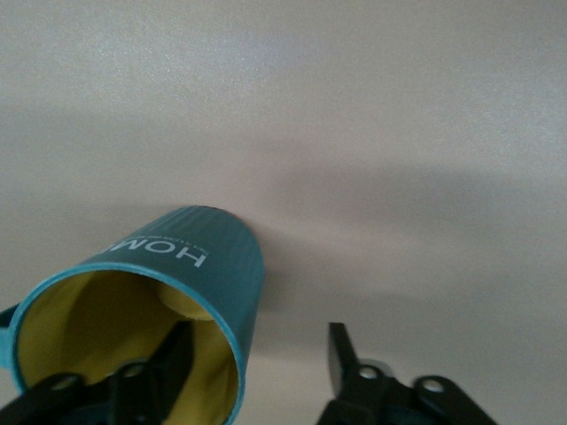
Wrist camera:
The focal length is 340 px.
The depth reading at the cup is 0.16 m.
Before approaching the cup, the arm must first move 0.08 m left and 0.01 m up.
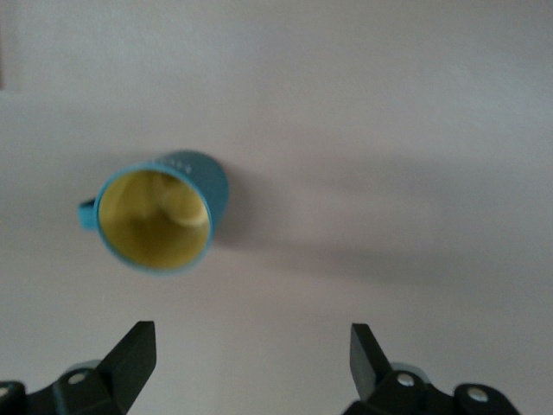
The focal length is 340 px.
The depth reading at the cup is 0.32 m.
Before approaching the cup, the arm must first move 0.11 m left and 0.04 m up.
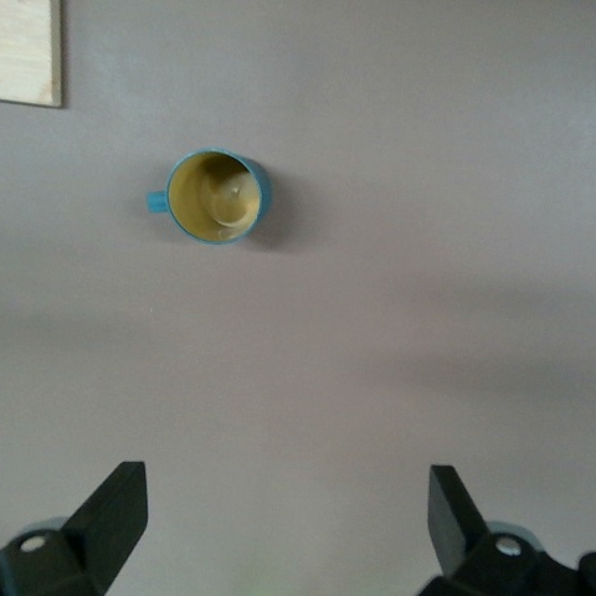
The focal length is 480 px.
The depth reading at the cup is 0.50 m.
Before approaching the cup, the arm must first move 0.10 m left and 0.13 m up.
